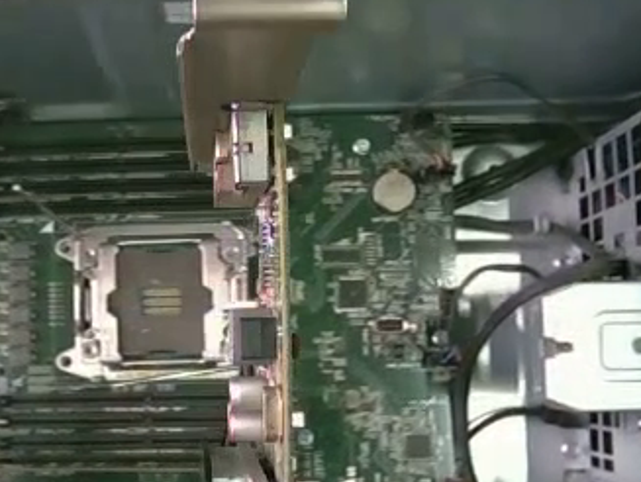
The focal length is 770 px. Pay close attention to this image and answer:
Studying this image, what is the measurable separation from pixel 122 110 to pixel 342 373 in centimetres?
16.6

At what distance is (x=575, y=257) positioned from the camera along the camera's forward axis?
404 mm

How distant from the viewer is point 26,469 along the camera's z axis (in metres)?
0.347

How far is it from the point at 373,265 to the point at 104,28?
17.2 cm

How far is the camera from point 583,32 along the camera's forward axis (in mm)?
314

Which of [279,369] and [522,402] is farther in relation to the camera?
[522,402]

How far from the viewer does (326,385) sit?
0.371 metres

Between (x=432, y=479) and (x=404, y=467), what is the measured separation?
1.4 centimetres

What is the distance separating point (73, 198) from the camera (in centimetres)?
37.2

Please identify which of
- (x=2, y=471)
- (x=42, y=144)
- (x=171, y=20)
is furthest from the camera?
(x=42, y=144)

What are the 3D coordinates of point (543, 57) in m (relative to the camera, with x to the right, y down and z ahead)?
(0.089, -0.073, 0.339)

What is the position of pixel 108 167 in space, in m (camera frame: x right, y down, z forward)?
(-0.104, -0.036, 0.376)

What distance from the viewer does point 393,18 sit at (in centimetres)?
28.3

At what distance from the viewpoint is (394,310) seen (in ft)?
1.251

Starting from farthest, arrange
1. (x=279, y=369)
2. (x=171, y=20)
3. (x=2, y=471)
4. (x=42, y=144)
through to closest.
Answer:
(x=42, y=144) → (x=2, y=471) → (x=171, y=20) → (x=279, y=369)

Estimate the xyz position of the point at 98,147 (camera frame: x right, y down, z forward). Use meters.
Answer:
(-0.110, -0.046, 0.377)

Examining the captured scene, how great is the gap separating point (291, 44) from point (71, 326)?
0.872 feet

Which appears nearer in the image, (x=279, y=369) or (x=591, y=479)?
(x=279, y=369)

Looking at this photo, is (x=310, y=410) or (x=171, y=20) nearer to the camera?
(x=171, y=20)

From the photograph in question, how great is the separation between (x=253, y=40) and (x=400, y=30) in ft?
0.570

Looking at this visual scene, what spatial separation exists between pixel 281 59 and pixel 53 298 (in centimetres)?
26.4

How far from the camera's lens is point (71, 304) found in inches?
14.30

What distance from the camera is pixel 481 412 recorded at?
382 millimetres
